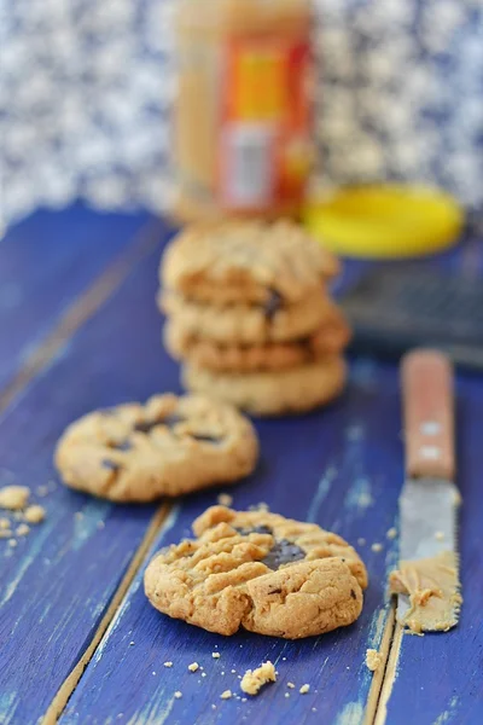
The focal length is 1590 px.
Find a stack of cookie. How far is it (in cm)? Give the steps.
Location: (255, 315)
Endpoints: (187, 228), (320, 402)
Apparent size = √((320 - 187)² + (402 - 228)²) = 219 px
Physical size ≈ 9.2 cm
Distance from the camera = focal length · physical size / apparent size = 1590 · 9.2 / 219 = 66.8 cm
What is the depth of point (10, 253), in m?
0.875
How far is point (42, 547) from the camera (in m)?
0.582
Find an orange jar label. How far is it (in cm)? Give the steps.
Location: (263, 123)
Endpoints: (259, 210), (269, 38)
Apparent size = √((269 - 259)² + (210 - 38)²) = 172 px
Physical size ≈ 9.4 cm
Distance from the camera = focal length · physical size / apparent size = 1590 · 9.4 / 172 = 86.9 cm
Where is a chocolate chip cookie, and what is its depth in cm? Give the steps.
Location: (259, 576)
Endpoints: (147, 569), (365, 581)
Apparent size = √((365 - 147)² + (581 - 569)²) = 218 px
Physical size ≈ 7.4 cm
Distance from the camera = focal length · physical size / apparent size = 1590 · 7.4 / 218 = 54.0 cm
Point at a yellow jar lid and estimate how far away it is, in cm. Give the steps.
Location: (385, 220)
Endpoints: (304, 220), (463, 221)
Apparent size = √((463 - 304)² + (221 - 220)²) = 159 px
Physical size ≈ 9.0 cm
Distance from the camera = focal length · physical size / apparent size = 1590 · 9.0 / 159 = 90.0 cm
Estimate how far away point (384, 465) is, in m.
0.640
